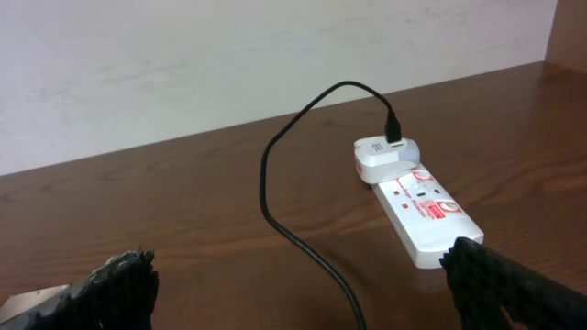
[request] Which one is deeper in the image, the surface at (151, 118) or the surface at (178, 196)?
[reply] It's the surface at (151, 118).
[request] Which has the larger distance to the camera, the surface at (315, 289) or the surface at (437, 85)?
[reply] The surface at (437, 85) is farther.
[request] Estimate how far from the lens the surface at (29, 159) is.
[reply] 61.1 cm, roughly.
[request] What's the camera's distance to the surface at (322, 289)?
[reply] About 26.7 cm from the camera.
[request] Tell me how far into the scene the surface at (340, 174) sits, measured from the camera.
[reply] I'd say 40.5 cm.
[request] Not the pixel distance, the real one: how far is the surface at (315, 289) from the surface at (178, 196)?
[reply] Estimated: 26.1 cm.
